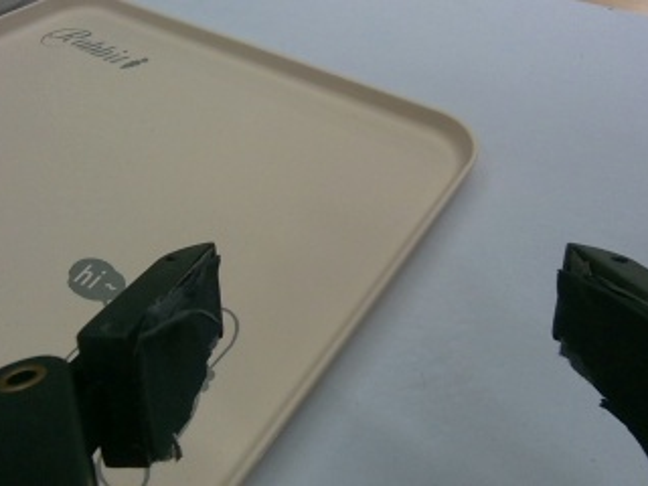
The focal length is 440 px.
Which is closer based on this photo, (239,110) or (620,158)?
(620,158)

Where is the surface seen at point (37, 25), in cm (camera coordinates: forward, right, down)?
(36.7, -23.0, -17.6)

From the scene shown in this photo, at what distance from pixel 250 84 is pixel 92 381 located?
261mm

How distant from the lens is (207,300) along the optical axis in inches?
3.57

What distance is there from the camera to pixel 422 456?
15.0cm

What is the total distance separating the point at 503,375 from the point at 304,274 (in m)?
0.09

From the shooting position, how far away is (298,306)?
0.618ft

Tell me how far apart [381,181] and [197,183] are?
9.8cm

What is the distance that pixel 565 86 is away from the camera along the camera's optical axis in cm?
27.8

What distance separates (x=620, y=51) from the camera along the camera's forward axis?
0.981ft

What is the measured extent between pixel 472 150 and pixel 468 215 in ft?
0.13

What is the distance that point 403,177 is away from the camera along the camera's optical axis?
232 mm

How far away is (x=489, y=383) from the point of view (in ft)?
0.54

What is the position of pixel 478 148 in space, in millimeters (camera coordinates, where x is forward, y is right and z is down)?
(245, 88, -54)

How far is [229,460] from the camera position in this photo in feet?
0.50

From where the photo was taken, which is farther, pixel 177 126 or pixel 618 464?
pixel 177 126

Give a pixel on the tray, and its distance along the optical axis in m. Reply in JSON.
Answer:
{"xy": [397, 233], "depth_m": 0.209}

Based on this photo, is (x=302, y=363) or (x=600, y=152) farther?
(x=600, y=152)
